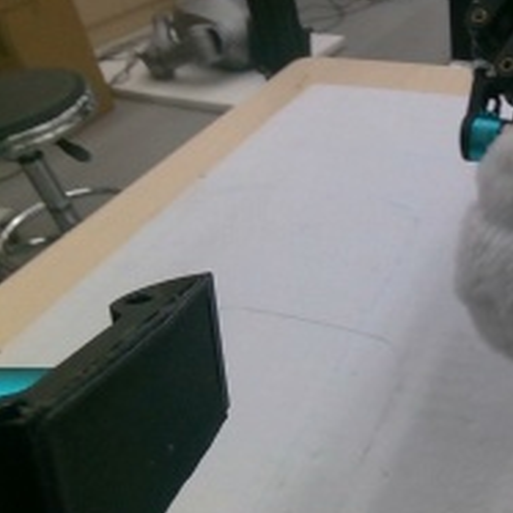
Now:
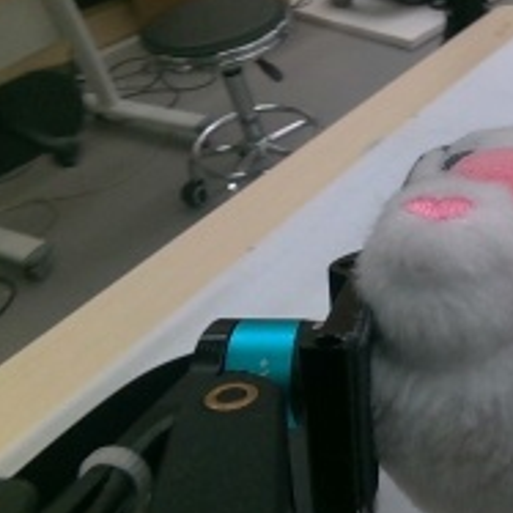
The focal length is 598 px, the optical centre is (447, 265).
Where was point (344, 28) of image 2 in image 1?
[168, 101]
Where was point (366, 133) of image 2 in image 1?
[153, 201]
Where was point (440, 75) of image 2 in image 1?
[236, 132]
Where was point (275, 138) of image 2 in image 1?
hidden
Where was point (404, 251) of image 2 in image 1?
moved
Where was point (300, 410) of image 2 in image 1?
on the gripper
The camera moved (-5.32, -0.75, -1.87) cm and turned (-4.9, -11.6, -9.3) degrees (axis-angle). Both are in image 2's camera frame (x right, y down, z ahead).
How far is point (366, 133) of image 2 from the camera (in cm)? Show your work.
In image 1: (153, 201)
Lens distortion: small
Without the rotation = (153, 201) rotated by (4.9, 11.6, 9.3) degrees = (305, 120)
Parallax in x = 305 - 366 = -61 px
Pixels from centre = 305 - 447 = -142 px
Depth = (focal length * move right - pixels from centre * move ahead) / parallax = (598 * (-5.32) - (-142) * (-1.87)) / (-61) = (-3181.36 - 265.54) / (-61) = -3446.9 / (-61) = 56.5 cm
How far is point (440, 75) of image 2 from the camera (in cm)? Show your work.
In image 1: (236, 132)
Lens distortion: small
Without the rotation = (236, 132) rotated by (4.9, 11.6, 9.3) degrees = (388, 62)
Parallax in x = 388 - 440 = -52 px
Pixels from centre = 388 - 447 = -59 px
Depth = (focal length * move right - pixels from centre * move ahead) / parallax = (598 * (-5.32) - (-59) * (-1.87)) / (-52) = (-3181.36 - 110.33) / (-52) = -3291.69 / (-52) = 63.3 cm
